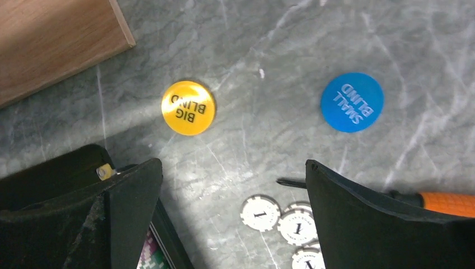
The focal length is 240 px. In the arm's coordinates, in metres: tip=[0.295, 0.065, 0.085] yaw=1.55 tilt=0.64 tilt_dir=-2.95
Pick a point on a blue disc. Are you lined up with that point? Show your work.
Blue disc: at (352, 103)
Going straight down, the gripper lands at: (249, 132)
Error right in the image ≈ 0.086 m
Error up in the image ≈ 0.030 m
Image right, in the arm's axes = (cos(yaw), sin(yaw)) = (cos(1.55), sin(1.55)) = (0.021, 1.000)
Image up, in the arm's axes = (-sin(yaw), cos(yaw)) = (-1.000, 0.021)
Move = error right × image right + error up × image up = 0.086 × (0.021, 1.000) + 0.030 × (-1.000, 0.021) = (-0.028, 0.087) m
New position = tip + move = (0.295, 0.065) + (-0.028, 0.087) = (0.267, 0.152) m
Distance to move = √((-0.028)² + 0.087²) = 0.091 m
Lined up (within 0.02 m)? 0.091 ≥ 0.02, so no
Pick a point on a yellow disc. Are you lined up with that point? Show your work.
Yellow disc: at (189, 106)
Going straight down, the gripper lands at: (249, 132)
Error right in the image ≈ -0.055 m
Error up in the image ≈ 0.025 m
Image right, in the arm's axes = (cos(yaw), sin(yaw)) = (cos(1.55), sin(1.55)) = (0.021, 1.000)
Image up, in the arm's axes = (-sin(yaw), cos(yaw)) = (-1.000, 0.021)
Move = error right × image right + error up × image up = -0.055 × (0.021, 1.000) + 0.025 × (-1.000, 0.021) = (-0.026, -0.054) m
New position = tip + move = (0.295, 0.065) + (-0.026, -0.054) = (0.269, 0.011) m
Distance to move = √((-0.026)² + (-0.054)²) = 0.060 m
Lined up (within 0.02 m)? 0.060 ≥ 0.02, so no
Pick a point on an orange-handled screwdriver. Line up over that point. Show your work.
Orange-handled screwdriver: at (451, 204)
Going straight down, the gripper lands at: (249, 132)
Error right in the image ≈ 0.170 m
Error up in the image ≈ -0.049 m
Image right, in the arm's axes = (cos(yaw), sin(yaw)) = (cos(1.55), sin(1.55)) = (0.021, 1.000)
Image up, in the arm's axes = (-sin(yaw), cos(yaw)) = (-1.000, 0.021)
Move = error right × image right + error up × image up = 0.170 × (0.021, 1.000) + (-0.049) × (-1.000, 0.021) = (0.053, 0.169) m
New position = tip + move = (0.295, 0.065) + (0.053, 0.169) = (0.348, 0.234) m
Distance to move = √(0.053² + 0.169²) = 0.177 m
Lined up before moving (within 0.02 m)? 0.177 ≥ 0.02, so no
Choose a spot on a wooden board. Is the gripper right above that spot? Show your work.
Wooden board: at (61, 35)
Going straight down, the gripper lands at: (249, 132)
Error right in the image ≈ -0.164 m
Error up in the image ≈ 0.087 m
Image right, in the arm's axes = (cos(yaw), sin(yaw)) = (cos(1.55), sin(1.55)) = (0.021, 1.000)
Image up, in the arm's axes = (-sin(yaw), cos(yaw)) = (-1.000, 0.021)
Move = error right × image right + error up × image up = -0.164 × (0.021, 1.000) + 0.087 × (-1.000, 0.021) = (-0.090, -0.162) m
New position = tip + move = (0.295, 0.065) + (-0.090, -0.162) = (0.205, -0.097) m
Distance to move = √((-0.090)² + (-0.162)²) = 0.185 m
Lined up (within 0.02 m)? 0.185 ≥ 0.02, so no
